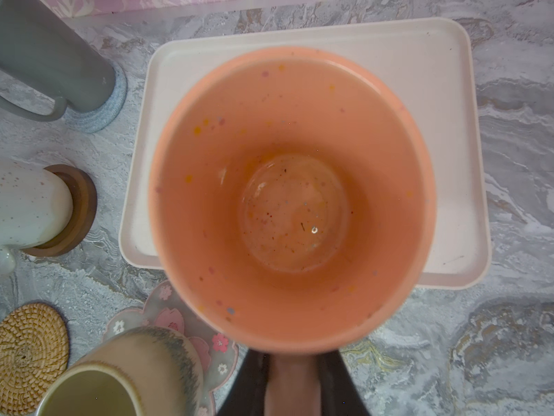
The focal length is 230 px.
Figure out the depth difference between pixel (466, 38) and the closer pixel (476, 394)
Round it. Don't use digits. Three centimetres.
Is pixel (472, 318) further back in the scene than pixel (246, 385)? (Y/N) Y.
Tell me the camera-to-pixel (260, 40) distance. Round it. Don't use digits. Twenty-nine centimetres.
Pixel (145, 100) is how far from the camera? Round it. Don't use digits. Thirty-one centimetres.
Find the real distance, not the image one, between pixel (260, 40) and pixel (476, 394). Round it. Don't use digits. Forty-one centimetres.
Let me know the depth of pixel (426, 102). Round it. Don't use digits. Twenty-four centimetres.
